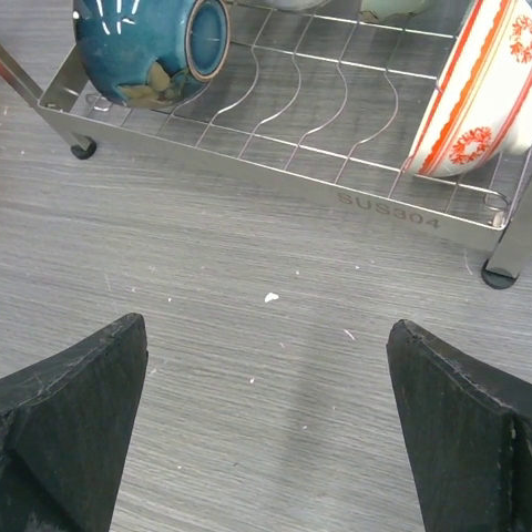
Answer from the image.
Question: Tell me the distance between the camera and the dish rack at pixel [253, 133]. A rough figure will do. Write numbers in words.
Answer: Forty-two centimetres

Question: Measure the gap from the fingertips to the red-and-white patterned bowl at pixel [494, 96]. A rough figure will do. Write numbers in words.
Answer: Eighteen centimetres

